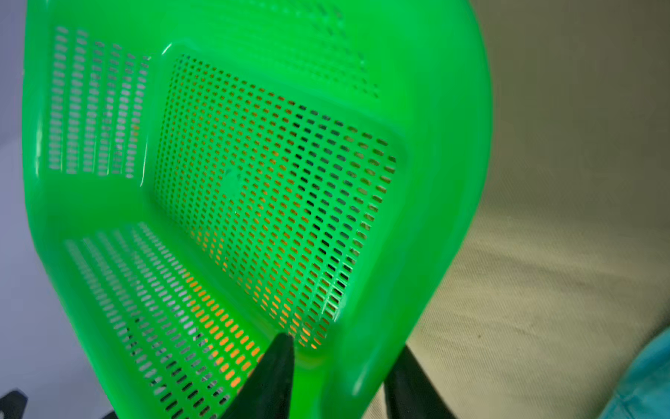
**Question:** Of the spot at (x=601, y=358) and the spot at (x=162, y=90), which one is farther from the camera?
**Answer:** the spot at (x=162, y=90)

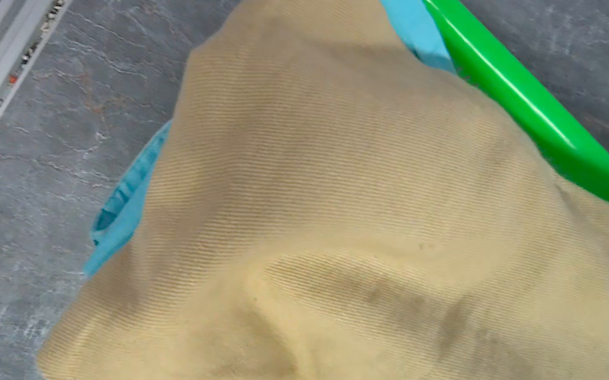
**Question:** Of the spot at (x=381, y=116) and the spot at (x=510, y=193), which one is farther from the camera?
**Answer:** the spot at (x=510, y=193)

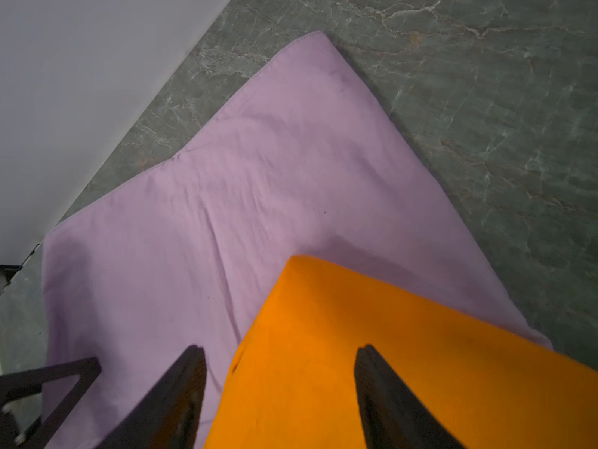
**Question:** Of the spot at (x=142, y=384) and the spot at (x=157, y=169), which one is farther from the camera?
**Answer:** the spot at (x=157, y=169)

